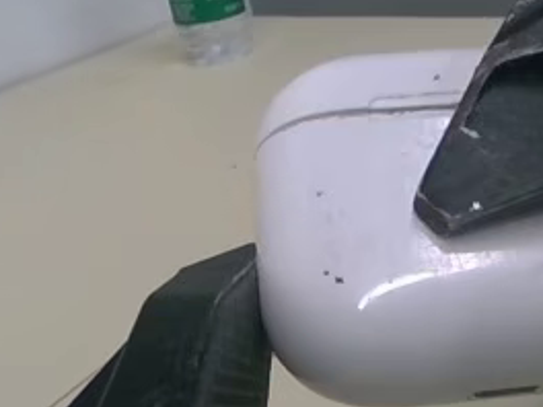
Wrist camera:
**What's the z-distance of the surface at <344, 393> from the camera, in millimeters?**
85 mm.

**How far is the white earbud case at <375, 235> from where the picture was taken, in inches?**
3.3 in.

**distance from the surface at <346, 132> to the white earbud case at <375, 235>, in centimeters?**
1.5 cm.

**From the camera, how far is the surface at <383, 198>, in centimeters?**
8.7 cm.

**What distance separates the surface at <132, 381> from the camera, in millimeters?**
72 mm.

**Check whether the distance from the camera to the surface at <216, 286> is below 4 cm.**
Nope.

